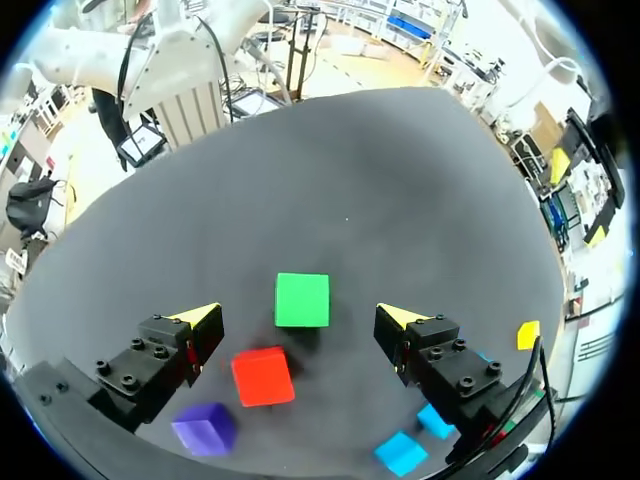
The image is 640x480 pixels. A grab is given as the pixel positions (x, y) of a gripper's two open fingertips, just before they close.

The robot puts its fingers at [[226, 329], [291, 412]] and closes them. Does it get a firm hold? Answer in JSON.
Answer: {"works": true}

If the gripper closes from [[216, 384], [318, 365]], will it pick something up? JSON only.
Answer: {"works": true}

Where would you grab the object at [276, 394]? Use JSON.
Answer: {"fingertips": [[226, 375], [304, 363]]}

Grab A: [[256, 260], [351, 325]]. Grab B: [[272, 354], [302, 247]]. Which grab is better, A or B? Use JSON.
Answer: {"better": "A", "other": "blocked"}

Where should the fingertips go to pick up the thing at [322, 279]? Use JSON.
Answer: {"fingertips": [[260, 301], [336, 302]]}

